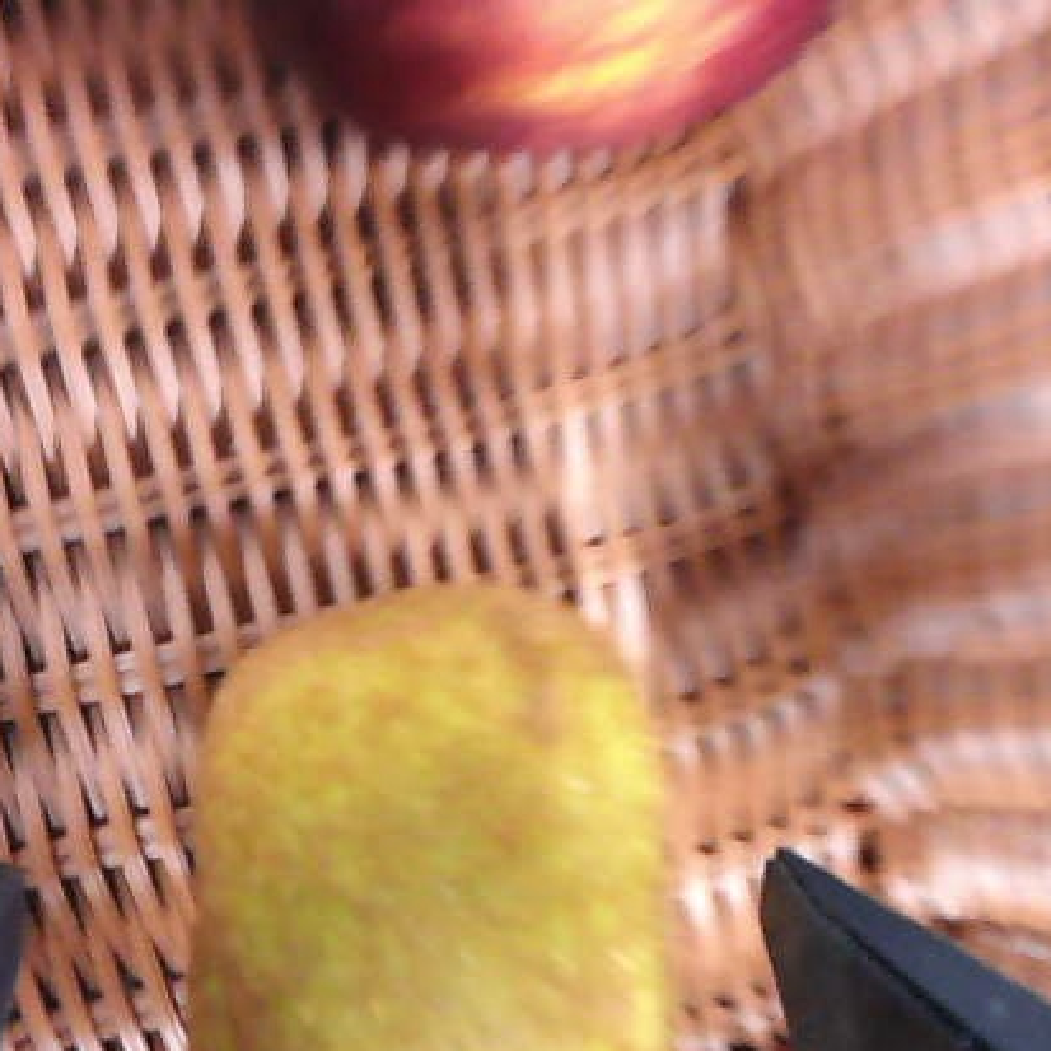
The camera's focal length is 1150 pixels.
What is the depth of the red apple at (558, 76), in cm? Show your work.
Physical size ≈ 4.7 cm
Endpoints: (309, 76), (769, 76)
Size in pixels = 769 - 309 = 460 px
Distance = focal length × physical size / size in pixels = 1150 × 4.7 / 460 = 11.8 cm
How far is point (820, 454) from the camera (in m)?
0.151
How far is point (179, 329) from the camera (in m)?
0.148
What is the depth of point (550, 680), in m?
0.108
